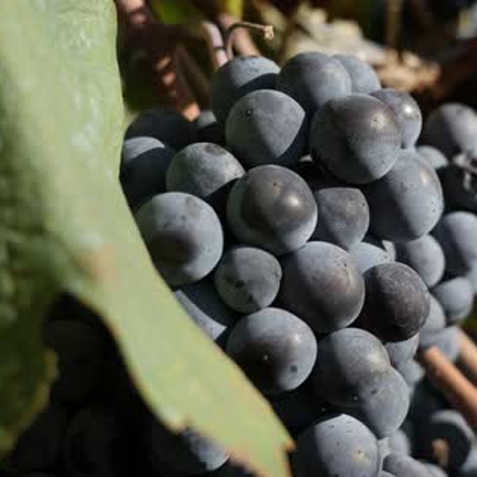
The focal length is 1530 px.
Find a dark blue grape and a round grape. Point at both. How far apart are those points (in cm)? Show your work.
Dark blue grape: pixel (181, 236), depth ≈ 22.7 cm
Round grape: pixel (404, 199), depth ≈ 24.8 cm
Offset in the image plane ≈ 3.4 cm
Depth offset = 24.8 - 22.7 = 2.1 cm
Distance = sqrt(offset in the image plane^2 + depth offset^2) = sqrt(3.4^2 + 2.1^2) = 4.0 cm
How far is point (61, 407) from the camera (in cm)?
24.1
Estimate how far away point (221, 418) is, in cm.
19.7
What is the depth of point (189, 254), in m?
0.228
